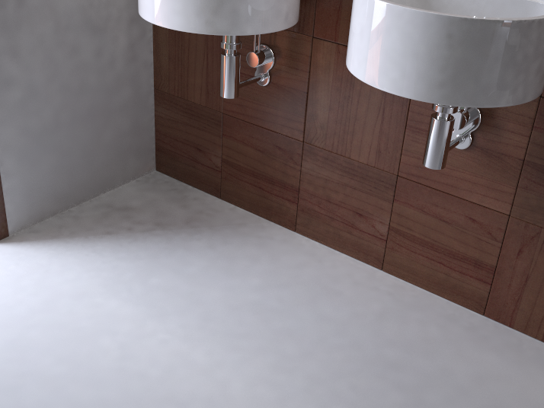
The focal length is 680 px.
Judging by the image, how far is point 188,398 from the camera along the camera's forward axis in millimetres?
1526

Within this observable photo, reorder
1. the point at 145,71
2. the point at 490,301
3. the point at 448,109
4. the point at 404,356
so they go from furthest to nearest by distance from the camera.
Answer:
the point at 145,71, the point at 490,301, the point at 404,356, the point at 448,109

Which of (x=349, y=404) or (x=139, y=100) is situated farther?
(x=139, y=100)

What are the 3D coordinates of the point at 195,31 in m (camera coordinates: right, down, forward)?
(-0.18, -0.40, 1.57)

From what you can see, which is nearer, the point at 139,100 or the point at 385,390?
the point at 385,390

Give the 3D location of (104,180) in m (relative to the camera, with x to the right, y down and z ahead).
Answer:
(-0.56, -0.08, 2.29)

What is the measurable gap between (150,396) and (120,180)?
1003 mm

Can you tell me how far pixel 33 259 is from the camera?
1.95 metres

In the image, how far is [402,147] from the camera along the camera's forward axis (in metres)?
1.81

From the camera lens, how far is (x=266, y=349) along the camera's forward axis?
168 cm

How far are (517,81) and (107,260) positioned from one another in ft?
4.07

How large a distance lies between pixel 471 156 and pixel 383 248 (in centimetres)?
41

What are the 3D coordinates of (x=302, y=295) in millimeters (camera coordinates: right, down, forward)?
(83, 254, 1877)

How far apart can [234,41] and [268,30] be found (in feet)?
0.71

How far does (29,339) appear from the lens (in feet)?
5.45

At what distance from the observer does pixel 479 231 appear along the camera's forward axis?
1756mm

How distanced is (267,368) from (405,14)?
0.88 metres

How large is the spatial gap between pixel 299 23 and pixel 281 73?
0.53ft

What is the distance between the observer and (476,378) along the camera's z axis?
163 centimetres

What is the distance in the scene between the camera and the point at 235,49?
71.4 inches

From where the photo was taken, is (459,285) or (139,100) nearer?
(459,285)

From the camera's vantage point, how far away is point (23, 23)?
1834 mm

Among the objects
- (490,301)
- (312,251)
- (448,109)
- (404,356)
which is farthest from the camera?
(312,251)
